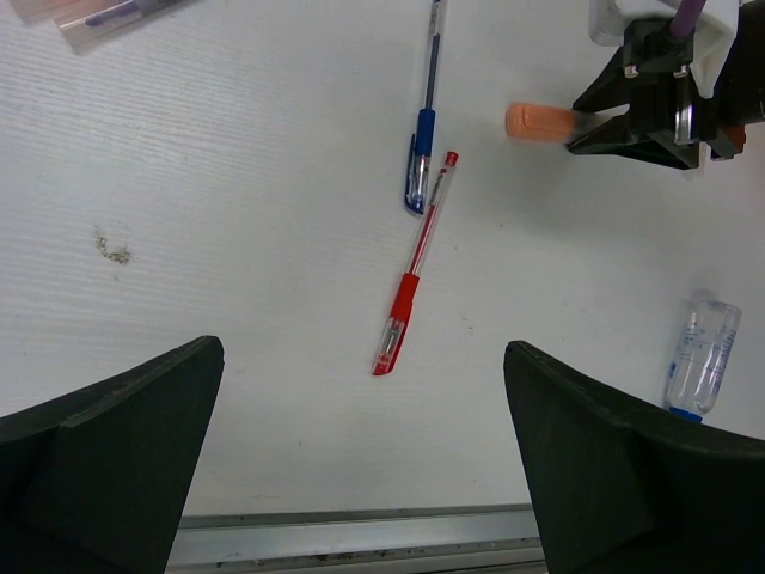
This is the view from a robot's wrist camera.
### Is the red pen seen at (397,325) positioned to the left or right of the gripper in this frame?
(A) left
(B) right
B

### In this image, is the blue pen seen at (421,148) less than 17 inches from the tips of the fingers?
(A) Yes
(B) No
A

### Report the depth value at the red pen seen at (397,325).
(A) 23.8 inches
(B) 11.4 inches
(C) 2.6 inches
(D) 5.4 inches
B

